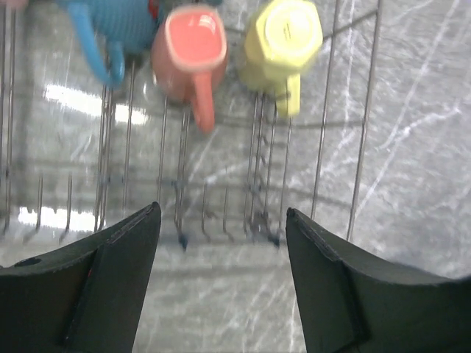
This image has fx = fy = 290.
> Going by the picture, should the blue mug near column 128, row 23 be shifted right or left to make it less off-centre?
right
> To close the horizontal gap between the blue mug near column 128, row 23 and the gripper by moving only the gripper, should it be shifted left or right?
left
